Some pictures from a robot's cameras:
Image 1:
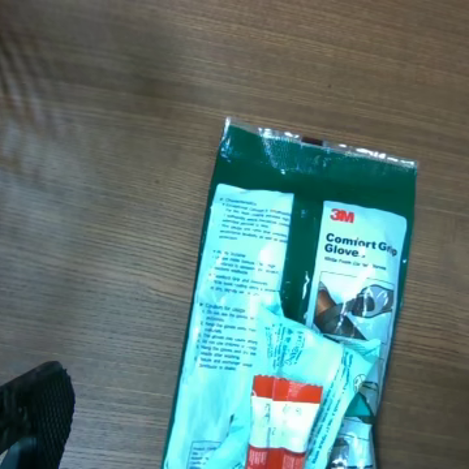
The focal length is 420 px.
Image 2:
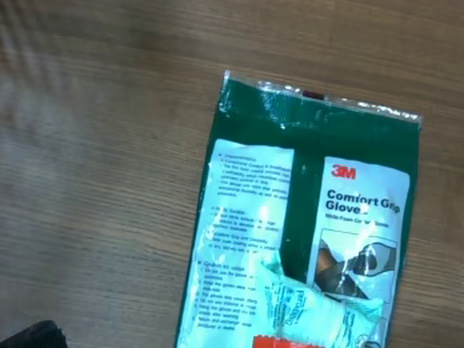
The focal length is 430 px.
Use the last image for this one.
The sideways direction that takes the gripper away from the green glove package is left.
